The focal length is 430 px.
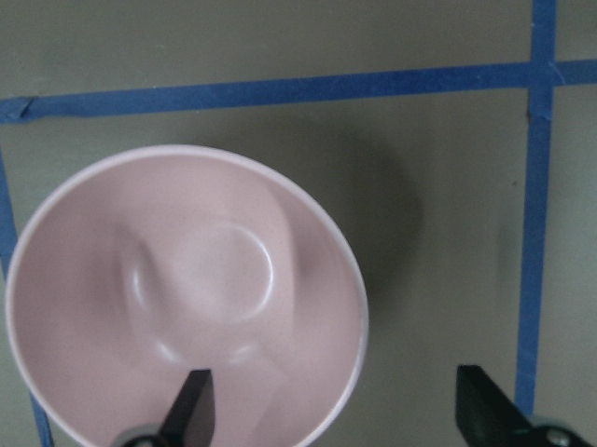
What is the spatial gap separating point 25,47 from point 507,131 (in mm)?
205

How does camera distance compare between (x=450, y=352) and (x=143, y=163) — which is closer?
(x=143, y=163)

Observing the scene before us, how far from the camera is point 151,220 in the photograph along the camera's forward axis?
0.611 feet

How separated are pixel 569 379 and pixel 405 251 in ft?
0.348

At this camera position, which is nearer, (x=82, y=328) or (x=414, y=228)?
(x=82, y=328)

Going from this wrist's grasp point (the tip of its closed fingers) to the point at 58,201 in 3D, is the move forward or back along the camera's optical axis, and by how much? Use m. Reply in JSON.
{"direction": "back", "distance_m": 0.019}

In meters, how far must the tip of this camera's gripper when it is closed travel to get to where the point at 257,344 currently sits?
0.048

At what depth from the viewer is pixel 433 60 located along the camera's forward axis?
178mm

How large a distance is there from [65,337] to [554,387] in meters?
0.223

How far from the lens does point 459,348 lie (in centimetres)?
20.7

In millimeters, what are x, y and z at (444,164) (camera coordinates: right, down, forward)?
(63, -26, 188)

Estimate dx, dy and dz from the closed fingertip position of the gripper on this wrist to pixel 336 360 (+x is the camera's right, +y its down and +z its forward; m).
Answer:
(0.001, -0.007, 0.002)

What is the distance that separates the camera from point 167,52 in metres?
0.178

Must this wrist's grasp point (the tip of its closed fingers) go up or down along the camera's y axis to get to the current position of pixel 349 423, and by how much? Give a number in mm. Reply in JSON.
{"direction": "down", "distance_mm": 41}

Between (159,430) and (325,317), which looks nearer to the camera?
(159,430)

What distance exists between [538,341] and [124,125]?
0.214m

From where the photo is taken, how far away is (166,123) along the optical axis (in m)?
0.184

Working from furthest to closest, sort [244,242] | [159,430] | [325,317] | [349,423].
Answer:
[349,423] → [244,242] → [325,317] → [159,430]

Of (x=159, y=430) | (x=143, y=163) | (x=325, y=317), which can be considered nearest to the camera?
(x=159, y=430)

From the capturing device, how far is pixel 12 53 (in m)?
0.178

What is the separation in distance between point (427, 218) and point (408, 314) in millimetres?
46

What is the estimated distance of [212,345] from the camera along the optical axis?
0.199 meters

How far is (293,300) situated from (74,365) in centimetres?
9.0

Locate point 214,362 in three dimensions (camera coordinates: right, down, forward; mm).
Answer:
(-39, 63, 197)

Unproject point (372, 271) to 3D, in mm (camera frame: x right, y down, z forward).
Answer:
(33, 21, 199)

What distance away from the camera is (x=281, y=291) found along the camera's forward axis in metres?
0.193

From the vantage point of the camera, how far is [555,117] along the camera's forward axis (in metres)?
0.183
